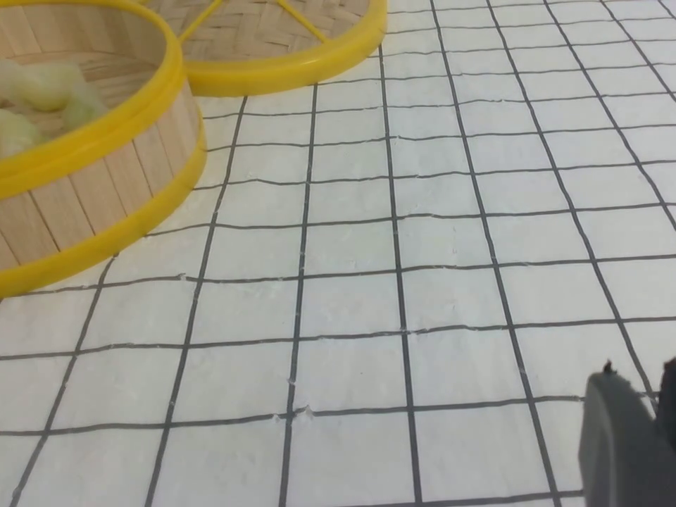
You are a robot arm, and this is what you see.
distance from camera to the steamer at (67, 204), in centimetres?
The steamer at (67, 204) sits about 31.1 centimetres away.
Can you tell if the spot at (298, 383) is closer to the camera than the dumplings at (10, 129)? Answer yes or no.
Yes.
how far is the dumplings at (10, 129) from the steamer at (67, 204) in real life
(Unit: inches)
That's roughly 3.3 inches.
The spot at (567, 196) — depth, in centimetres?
Its depth is about 34.2 centimetres.
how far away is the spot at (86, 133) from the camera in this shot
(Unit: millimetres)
306 millimetres, roughly.
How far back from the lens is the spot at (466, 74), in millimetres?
Around 456 millimetres.
